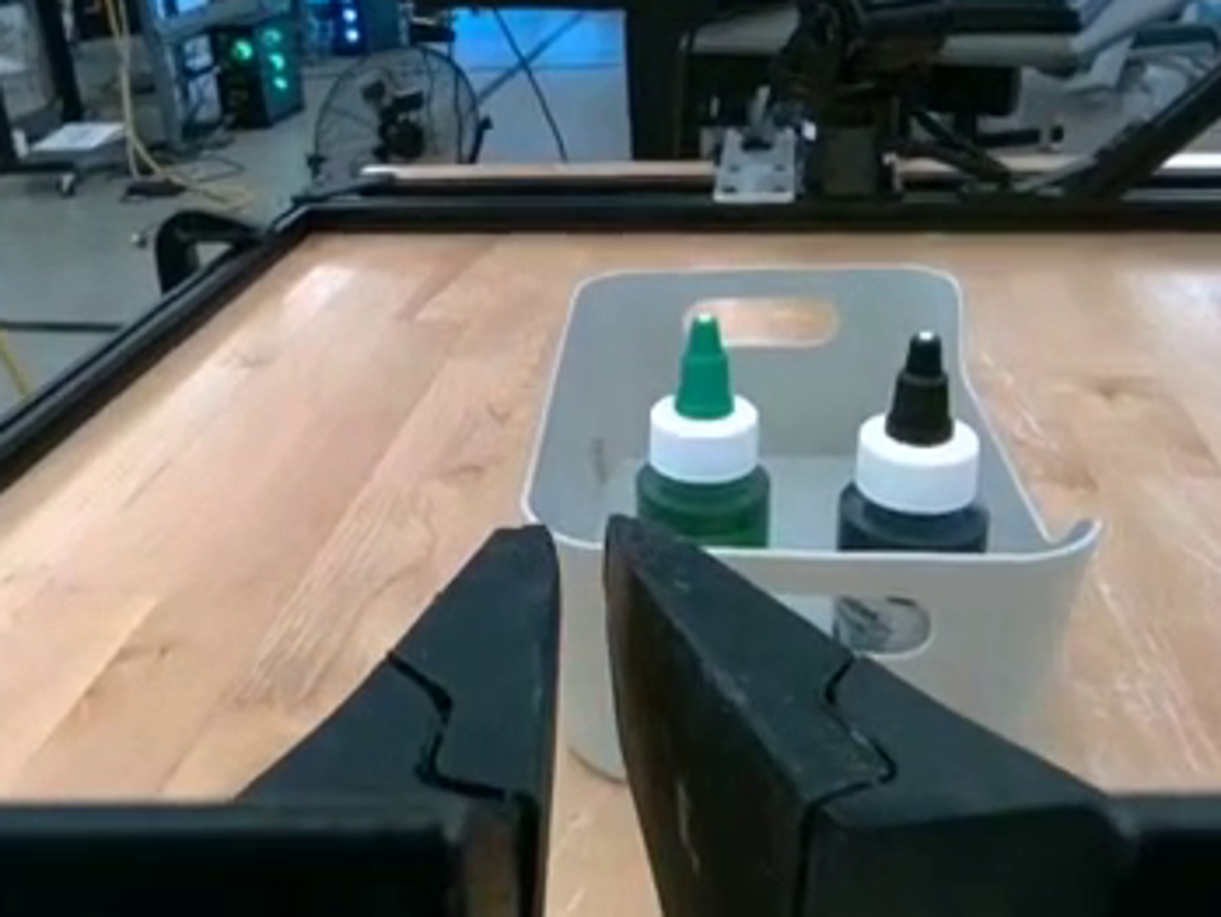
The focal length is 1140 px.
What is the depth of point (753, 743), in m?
0.07
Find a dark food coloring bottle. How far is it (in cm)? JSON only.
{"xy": [911, 512], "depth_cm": 26.6}
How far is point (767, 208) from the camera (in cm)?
72.3
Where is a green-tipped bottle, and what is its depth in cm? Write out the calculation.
Pixel: (701, 484)
Edge pixels: (652, 432), (757, 432)
Apparent size = 757 - 652 = 105 px
Real size ~ 2.6 cm
Distance from the camera = focal length * real size / apparent size = 1140 * 2.6 / 105 = 28.2 cm
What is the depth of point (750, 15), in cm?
108.9
